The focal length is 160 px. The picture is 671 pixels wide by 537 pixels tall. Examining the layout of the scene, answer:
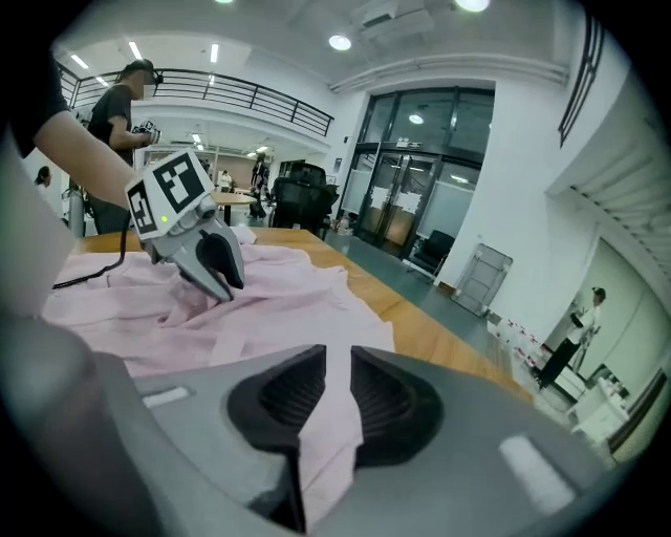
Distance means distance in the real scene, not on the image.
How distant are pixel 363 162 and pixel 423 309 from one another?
14.258 feet

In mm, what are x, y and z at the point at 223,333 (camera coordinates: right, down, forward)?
(-150, 86, 175)

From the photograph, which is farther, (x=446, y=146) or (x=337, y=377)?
(x=446, y=146)

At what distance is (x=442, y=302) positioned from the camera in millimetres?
2273

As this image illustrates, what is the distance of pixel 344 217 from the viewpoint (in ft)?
15.12

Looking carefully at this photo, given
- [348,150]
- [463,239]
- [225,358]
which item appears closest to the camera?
[225,358]

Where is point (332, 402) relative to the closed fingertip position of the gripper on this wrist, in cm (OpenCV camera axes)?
(0.3, 8.9, 3.1)

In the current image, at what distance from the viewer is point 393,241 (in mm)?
3746

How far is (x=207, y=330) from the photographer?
16.6 centimetres

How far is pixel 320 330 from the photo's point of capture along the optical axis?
23.6 cm

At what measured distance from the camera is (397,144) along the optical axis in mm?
3111

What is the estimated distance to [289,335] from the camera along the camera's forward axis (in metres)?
0.21

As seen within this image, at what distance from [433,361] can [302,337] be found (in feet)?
0.75

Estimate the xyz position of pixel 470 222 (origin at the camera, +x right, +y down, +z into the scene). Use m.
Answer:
(2.338, -0.802, 2.226)

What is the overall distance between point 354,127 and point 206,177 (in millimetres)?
5370

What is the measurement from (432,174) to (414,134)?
124.8cm

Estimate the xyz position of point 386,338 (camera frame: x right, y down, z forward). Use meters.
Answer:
(0.083, 0.116, 0.244)

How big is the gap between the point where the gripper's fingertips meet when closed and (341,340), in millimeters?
136

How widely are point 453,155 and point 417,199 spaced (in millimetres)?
1225

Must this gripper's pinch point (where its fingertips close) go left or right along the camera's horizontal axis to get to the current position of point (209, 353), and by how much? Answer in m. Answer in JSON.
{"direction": "left", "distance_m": 0.143}

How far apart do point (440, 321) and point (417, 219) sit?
2318mm

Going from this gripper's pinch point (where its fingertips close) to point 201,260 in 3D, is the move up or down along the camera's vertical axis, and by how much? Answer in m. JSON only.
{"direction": "up", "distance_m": 0.063}

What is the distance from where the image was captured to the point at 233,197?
4.454ft

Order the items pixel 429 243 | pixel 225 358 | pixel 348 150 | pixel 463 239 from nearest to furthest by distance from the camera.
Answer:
pixel 225 358 → pixel 463 239 → pixel 429 243 → pixel 348 150

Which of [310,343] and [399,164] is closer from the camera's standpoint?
[310,343]

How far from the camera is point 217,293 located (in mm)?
183

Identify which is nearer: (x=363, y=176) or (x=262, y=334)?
(x=262, y=334)
